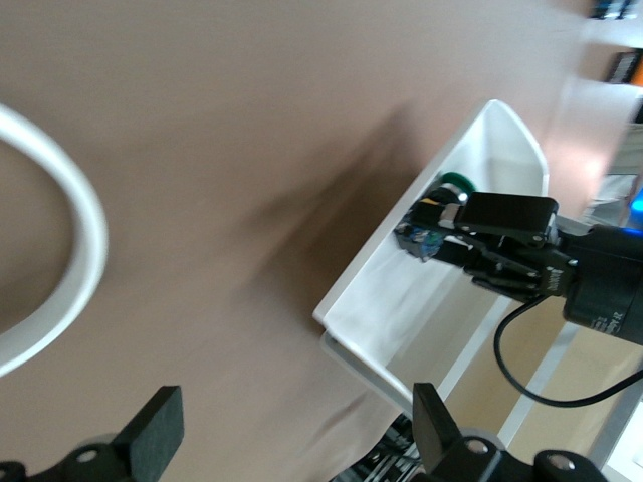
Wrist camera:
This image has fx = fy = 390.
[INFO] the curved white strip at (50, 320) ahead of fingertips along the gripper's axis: 7 cm.
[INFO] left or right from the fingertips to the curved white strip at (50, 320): Left.
